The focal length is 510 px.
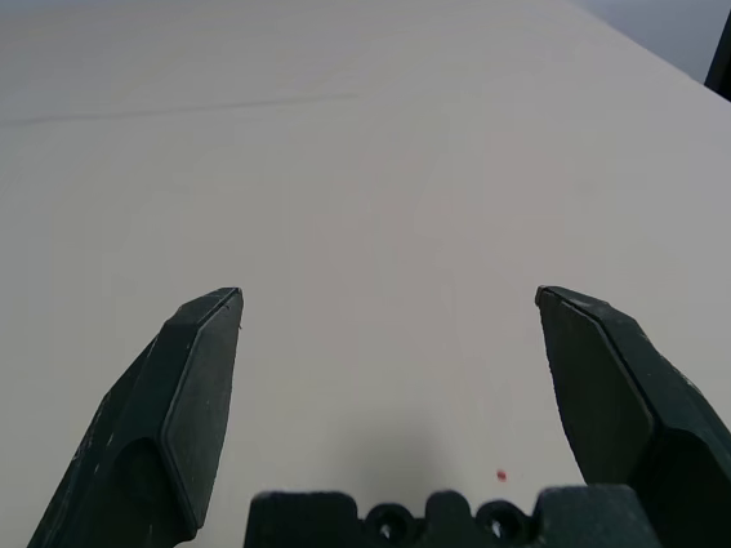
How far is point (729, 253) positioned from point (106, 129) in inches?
18.31

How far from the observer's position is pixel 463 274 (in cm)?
24.9

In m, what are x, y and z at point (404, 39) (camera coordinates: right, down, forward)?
(0.043, -0.264, 0.573)

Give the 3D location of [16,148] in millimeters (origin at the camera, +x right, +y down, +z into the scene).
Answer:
(-299, -107, 425)

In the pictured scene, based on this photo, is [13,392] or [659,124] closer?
[13,392]

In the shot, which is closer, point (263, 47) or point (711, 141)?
point (711, 141)

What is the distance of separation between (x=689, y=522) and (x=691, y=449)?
1.1 cm

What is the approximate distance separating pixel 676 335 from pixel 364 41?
0.486 meters

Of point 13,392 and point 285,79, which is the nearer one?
point 13,392

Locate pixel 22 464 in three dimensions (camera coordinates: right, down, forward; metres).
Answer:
(-0.124, 0.069, 0.179)

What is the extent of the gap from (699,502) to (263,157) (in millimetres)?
341

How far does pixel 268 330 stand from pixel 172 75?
1.394 ft

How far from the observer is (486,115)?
40.0 centimetres

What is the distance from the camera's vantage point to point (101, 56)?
2.077ft

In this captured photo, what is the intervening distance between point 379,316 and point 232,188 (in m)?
0.161

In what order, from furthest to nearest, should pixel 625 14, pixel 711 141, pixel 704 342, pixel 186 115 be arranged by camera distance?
1. pixel 625 14
2. pixel 186 115
3. pixel 711 141
4. pixel 704 342

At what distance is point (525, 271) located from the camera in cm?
24.8

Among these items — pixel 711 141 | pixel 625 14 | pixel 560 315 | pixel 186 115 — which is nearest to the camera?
pixel 560 315

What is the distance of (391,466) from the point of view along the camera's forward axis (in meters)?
0.171

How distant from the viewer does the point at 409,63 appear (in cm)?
50.9

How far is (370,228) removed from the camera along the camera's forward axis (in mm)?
286

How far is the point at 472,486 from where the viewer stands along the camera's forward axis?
6.46 inches

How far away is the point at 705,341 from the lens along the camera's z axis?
0.206 m
